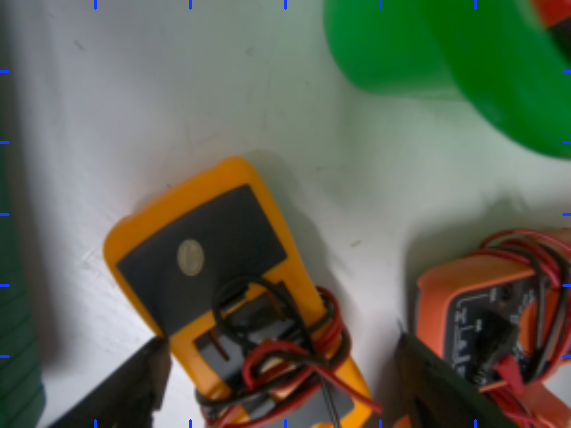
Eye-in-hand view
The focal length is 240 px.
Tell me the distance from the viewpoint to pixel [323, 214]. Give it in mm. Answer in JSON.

{"estimate_mm": 141}

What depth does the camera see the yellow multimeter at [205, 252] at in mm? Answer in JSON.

{"estimate_mm": 90}

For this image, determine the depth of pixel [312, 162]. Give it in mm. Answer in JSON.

{"estimate_mm": 134}

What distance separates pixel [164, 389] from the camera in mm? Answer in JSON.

{"estimate_mm": 92}

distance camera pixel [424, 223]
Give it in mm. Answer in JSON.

{"estimate_mm": 164}

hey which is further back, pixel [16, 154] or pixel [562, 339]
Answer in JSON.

{"estimate": "pixel [562, 339]"}

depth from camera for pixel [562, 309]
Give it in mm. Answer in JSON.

{"estimate_mm": 140}

